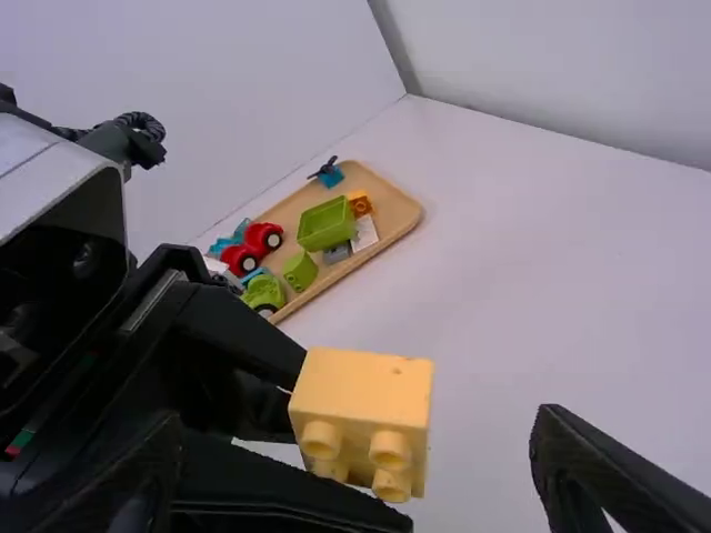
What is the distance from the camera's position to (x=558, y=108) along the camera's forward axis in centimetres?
51.8

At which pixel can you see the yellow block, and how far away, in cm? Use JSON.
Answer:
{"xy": [361, 393], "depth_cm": 10.3}

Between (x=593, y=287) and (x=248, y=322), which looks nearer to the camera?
(x=248, y=322)

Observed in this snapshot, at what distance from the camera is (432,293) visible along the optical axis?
0.410 m

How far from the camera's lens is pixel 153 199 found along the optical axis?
0.747 metres

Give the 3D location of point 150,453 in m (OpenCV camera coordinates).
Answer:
(-0.039, 0.034, 0.081)

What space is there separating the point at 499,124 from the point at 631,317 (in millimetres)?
363

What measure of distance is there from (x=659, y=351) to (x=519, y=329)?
92 millimetres

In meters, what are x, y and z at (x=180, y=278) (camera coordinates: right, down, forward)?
(-0.062, 0.002, 0.152)

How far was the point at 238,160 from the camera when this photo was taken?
0.770 m

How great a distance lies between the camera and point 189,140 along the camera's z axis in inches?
28.56

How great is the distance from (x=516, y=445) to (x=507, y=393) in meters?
0.038

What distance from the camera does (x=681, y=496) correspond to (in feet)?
0.189

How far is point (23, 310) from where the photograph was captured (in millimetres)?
89

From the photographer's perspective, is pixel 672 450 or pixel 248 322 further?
pixel 672 450

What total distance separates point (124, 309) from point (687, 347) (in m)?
0.311

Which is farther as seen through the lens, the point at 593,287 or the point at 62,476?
the point at 593,287

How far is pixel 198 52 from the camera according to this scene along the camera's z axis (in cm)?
67.3
